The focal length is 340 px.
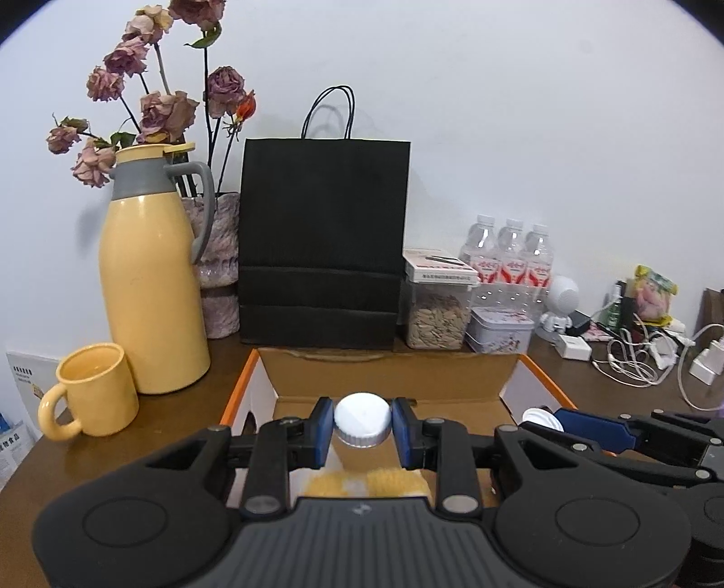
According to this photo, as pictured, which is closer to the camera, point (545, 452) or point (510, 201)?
point (545, 452)

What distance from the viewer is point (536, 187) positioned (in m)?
0.57

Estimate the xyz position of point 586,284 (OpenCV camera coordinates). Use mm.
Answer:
(519, -99, 652)

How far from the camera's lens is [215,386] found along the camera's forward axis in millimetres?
415

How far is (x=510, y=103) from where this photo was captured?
501 mm

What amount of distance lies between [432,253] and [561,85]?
0.49 meters

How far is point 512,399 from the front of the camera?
15.49 inches

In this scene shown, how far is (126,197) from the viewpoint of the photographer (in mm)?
303

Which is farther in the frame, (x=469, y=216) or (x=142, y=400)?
(x=469, y=216)

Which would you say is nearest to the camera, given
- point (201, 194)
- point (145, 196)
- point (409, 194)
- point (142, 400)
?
point (145, 196)

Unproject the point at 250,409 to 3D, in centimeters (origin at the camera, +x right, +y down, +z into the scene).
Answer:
(-10.8, 7.9, 30.5)

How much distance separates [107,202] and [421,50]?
70.1 cm

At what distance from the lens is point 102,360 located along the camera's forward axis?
33.0 centimetres

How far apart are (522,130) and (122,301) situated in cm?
72.5

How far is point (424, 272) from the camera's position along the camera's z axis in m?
0.46

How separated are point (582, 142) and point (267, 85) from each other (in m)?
0.65

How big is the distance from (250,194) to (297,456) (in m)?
0.46

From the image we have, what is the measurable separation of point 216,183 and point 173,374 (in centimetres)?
35.6

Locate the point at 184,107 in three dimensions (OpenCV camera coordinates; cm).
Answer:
(-23.5, -28.8, 32.5)

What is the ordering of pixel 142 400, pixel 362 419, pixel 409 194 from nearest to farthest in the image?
1. pixel 362 419
2. pixel 142 400
3. pixel 409 194

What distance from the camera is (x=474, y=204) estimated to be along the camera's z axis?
582 millimetres

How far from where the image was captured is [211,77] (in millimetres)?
314

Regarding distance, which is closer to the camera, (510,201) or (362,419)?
(362,419)
